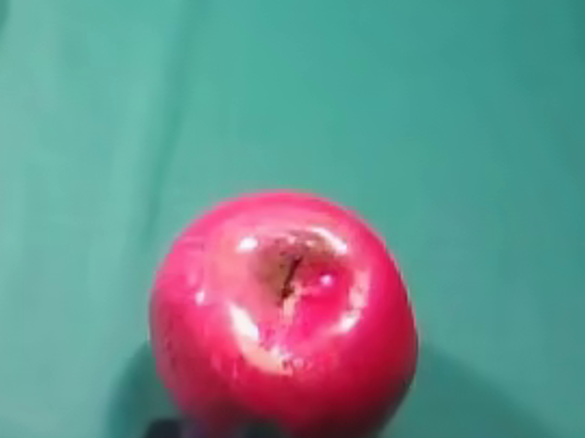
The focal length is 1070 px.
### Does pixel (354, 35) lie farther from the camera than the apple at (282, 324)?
Yes

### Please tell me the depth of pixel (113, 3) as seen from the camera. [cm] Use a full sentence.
Seen from the camera, pixel (113, 3) lies at a depth of 43.1 cm.

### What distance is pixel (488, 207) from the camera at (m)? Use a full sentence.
From the lens, pixel (488, 207) is about 0.388 m away.

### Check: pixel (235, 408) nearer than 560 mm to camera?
Yes

